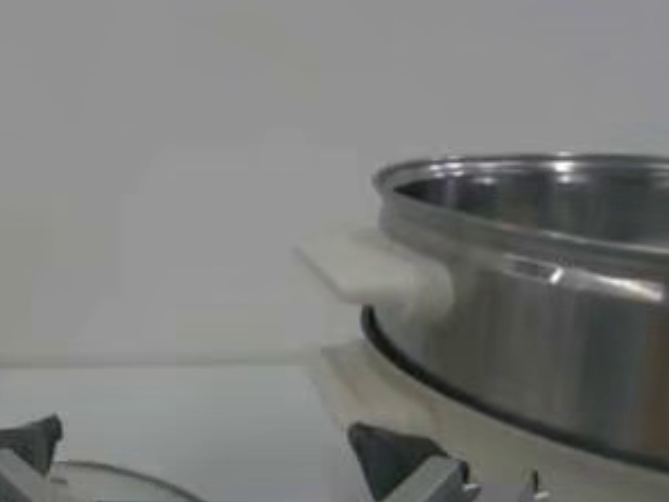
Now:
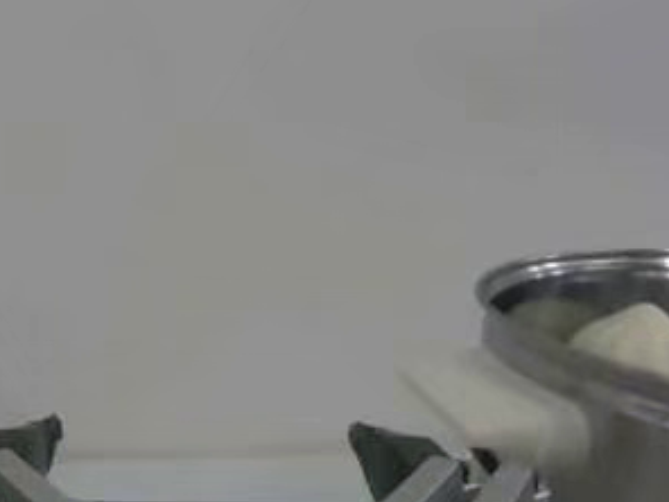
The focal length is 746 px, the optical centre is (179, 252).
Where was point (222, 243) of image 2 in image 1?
[160, 155]
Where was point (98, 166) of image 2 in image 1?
[35, 74]
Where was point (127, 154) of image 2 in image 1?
[65, 63]
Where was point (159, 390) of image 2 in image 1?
[96, 302]
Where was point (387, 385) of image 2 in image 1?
[320, 300]
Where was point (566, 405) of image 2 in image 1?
[451, 269]
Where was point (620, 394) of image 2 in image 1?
[497, 251]
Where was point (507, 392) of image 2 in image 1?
[400, 261]
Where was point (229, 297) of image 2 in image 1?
[166, 210]
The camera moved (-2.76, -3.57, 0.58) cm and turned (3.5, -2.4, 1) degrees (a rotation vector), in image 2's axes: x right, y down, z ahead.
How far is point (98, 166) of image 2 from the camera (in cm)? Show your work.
Same point in image 1: (35, 74)
Lens distortion: small
With the camera's turn undone = (35, 74) rotated by (-3.5, 2.4, -1) degrees = (66, 125)
Disparity in y = 125 - 166 = -41 px
Pixels from centre = 125 - 252 = -127 px
Depth = (focal length × move down - pixels from centre × move ahead) / disparity = (746 × (-3.57) - (-127) × 0.58) / (-41) = (-2663.22 - (-73.66)) / (-41) = -2589.56 / (-41) = 63.2 cm
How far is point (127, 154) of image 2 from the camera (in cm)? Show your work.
Same point in image 1: (65, 63)
Lens distortion: small
With the camera's turn undone = (65, 63) rotated by (-3.5, 2.4, -1) degrees = (95, 113)
Disparity in y = 113 - 154 = -41 px
Pixels from centre = 113 - 252 = -139 px
Depth = (focal length × move down - pixels from centre × move ahead) / disparity = (746 × (-3.57) - (-139) × 0.58) / (-41) = (-2663.22 - (-80.62)) / (-41) = -2582.6 / (-41) = 63.0 cm
